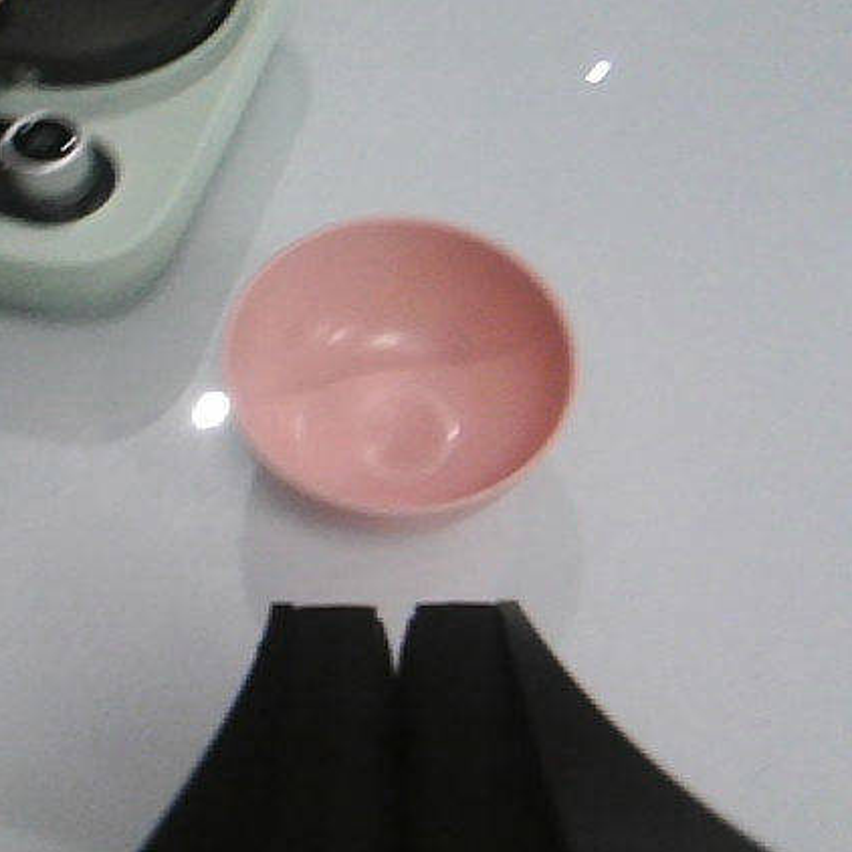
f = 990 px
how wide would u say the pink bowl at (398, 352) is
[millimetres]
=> approx. 132 millimetres
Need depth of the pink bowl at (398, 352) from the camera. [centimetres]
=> approx. 42.6 centimetres
